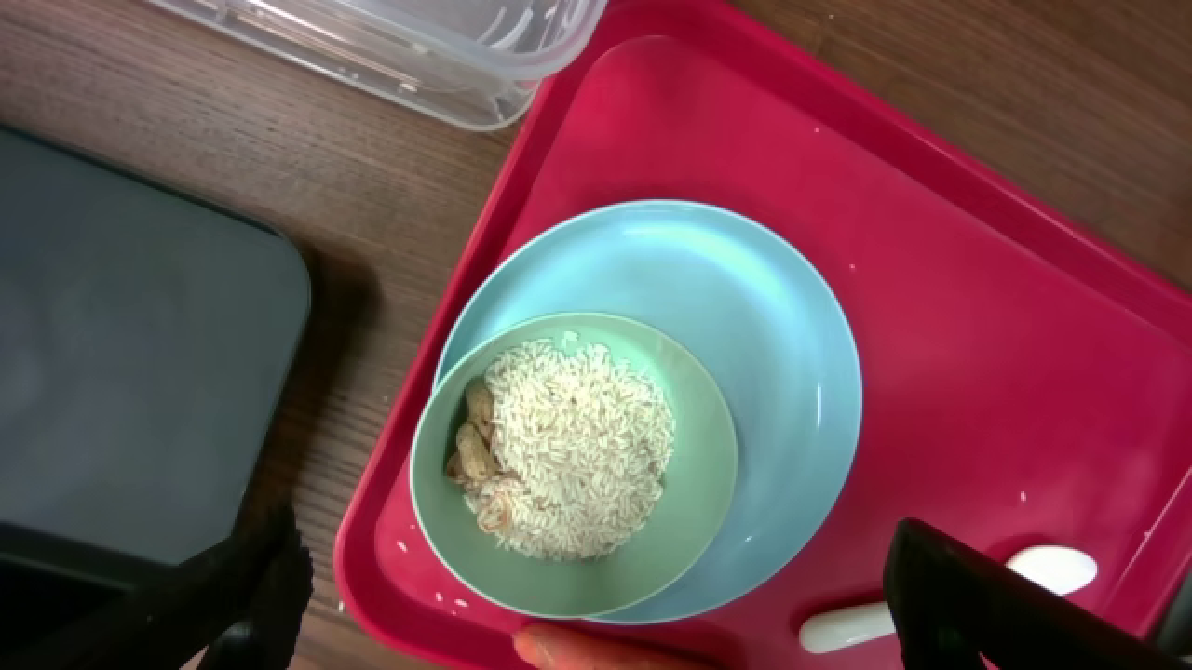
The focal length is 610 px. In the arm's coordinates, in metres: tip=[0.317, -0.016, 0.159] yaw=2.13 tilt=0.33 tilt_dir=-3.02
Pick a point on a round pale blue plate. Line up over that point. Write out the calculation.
Round pale blue plate: at (673, 263)
Spot straight below the gripper: (539, 357)
Offset right in the picture ≈ 0.058 m
Offset up in the picture ≈ 0.039 m
Picture right, in the arm's axes = (cos(yaw), sin(yaw)) = (cos(2.13), sin(2.13)) = (-0.531, 0.848)
Picture up, in the arm's axes = (-sin(yaw), cos(yaw)) = (-0.848, -0.531)
Move = offset right × picture right + offset up × picture up = 0.058 × (-0.531, 0.848) + 0.039 × (-0.848, -0.531) = (-0.064, 0.028) m
New position = tip + move = (0.317, -0.016) + (-0.064, 0.028) = (0.253, 0.012) m
Length of the move = √((-0.064)² + 0.028²) = 0.070 m
Lined up before the move (within 0.02 m)? 0.070 ≥ 0.02, so no
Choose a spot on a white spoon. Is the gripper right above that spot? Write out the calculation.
White spoon: at (1056, 566)
Spot straight below the gripper: (539, 357)
Offset right in the picture ≈ 0.267 m
Offset up in the picture ≈ -0.115 m
Picture right, in the arm's axes = (cos(yaw), sin(yaw)) = (cos(2.13), sin(2.13)) = (-0.531, 0.848)
Picture up, in the arm's axes = (-sin(yaw), cos(yaw)) = (-0.848, -0.531)
Move = offset right × picture right + offset up × picture up = 0.267 × (-0.531, 0.848) + (-0.115) × (-0.848, -0.531) = (-0.044, 0.287) m
New position = tip + move = (0.317, -0.016) + (-0.044, 0.287) = (0.273, 0.271) m
Length of the move = √((-0.044)² + 0.287²) = 0.290 m
Lined up (within 0.02 m)? 0.290 ≥ 0.02, so no
